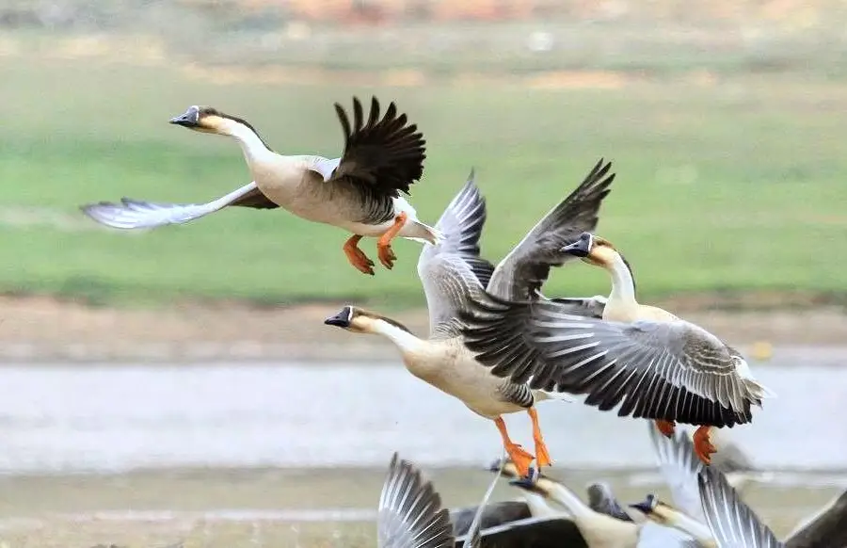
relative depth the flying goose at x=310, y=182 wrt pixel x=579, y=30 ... -1.28 m
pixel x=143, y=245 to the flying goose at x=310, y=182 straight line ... 1.49 m
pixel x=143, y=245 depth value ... 4.83 m
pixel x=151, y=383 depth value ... 4.92 m
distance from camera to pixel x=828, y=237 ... 4.86 m
